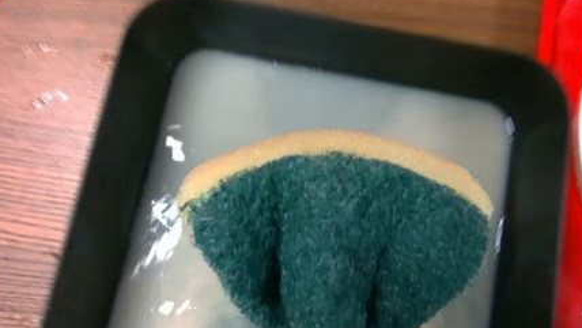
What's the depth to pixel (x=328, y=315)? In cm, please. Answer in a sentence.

Relative to the camera, pixel (x=328, y=315) sits at a depth of 7 cm.

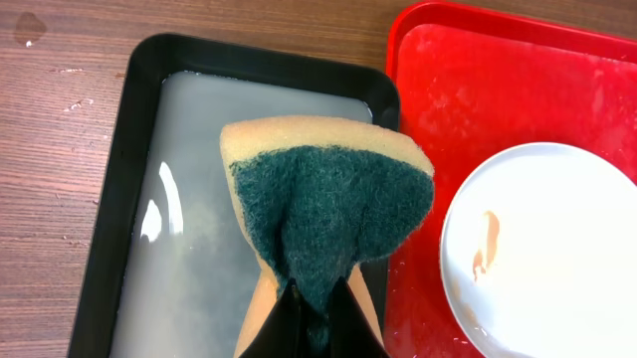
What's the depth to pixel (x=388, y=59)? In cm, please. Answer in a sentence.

Relative to the camera, pixel (x=388, y=59) sits at a depth of 26 cm.

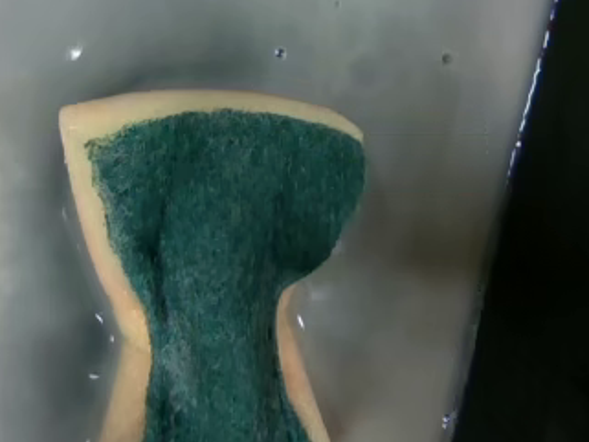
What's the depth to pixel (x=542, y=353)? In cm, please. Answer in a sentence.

Relative to the camera, pixel (x=542, y=353) sits at a depth of 13 cm.

